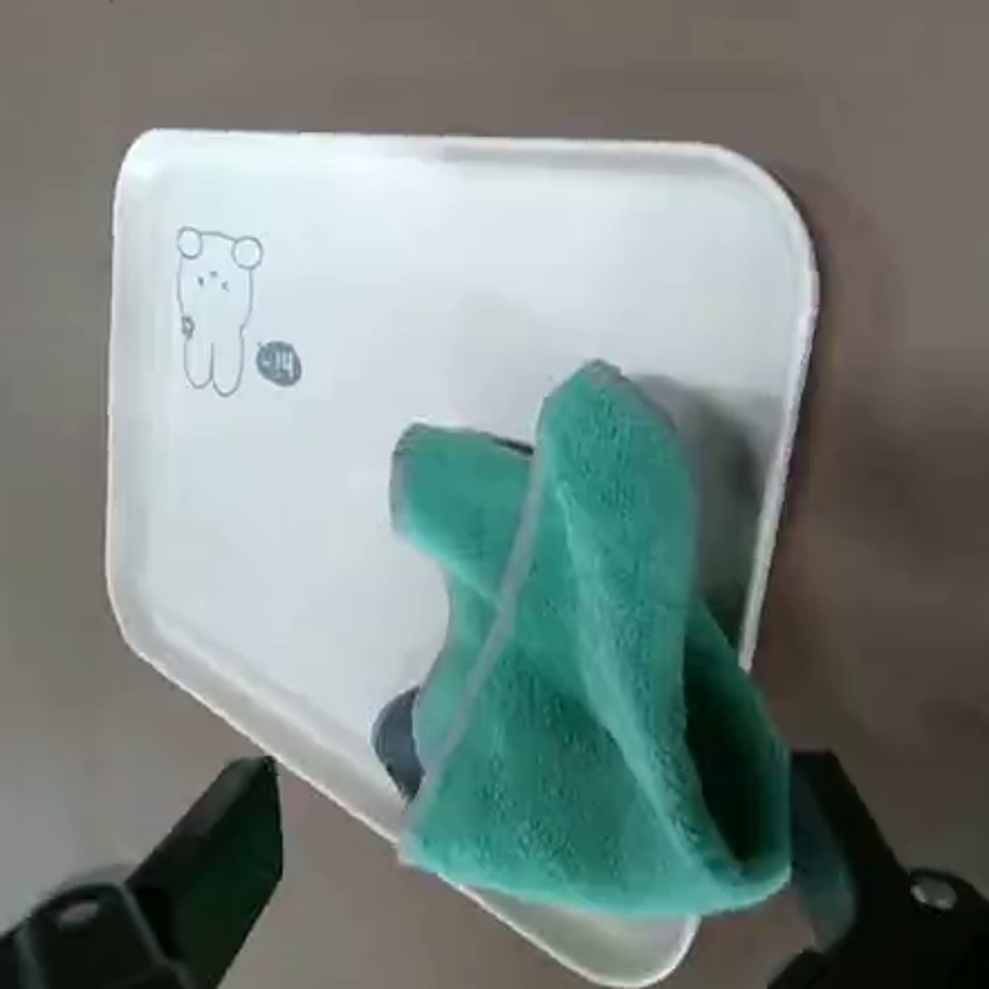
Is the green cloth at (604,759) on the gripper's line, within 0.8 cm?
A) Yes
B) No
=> B
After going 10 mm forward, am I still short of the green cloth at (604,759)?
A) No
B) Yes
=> B
